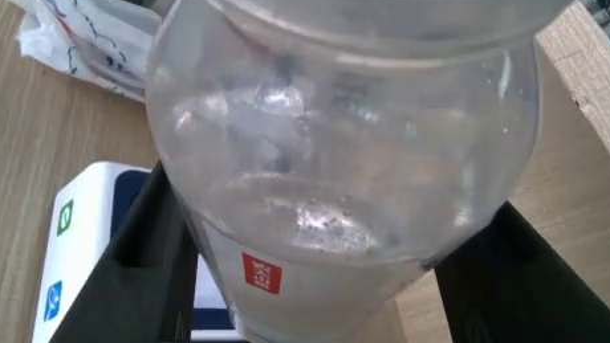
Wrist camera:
The 3D distance between the scanner at (72, 250) and the spot at (141, 220) comes to 0.153 m.
Taking depth into account, the spot at (100, 158) and the spot at (8, 53) are 0.092 m apart.
The distance between the camera and the scanner at (72, 250) comes out to 0.213 m.
